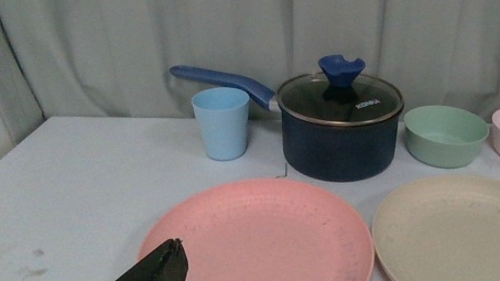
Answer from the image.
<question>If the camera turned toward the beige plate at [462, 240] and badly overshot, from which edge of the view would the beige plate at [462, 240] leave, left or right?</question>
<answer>Left</answer>
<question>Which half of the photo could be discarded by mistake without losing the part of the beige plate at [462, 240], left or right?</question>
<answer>Left</answer>
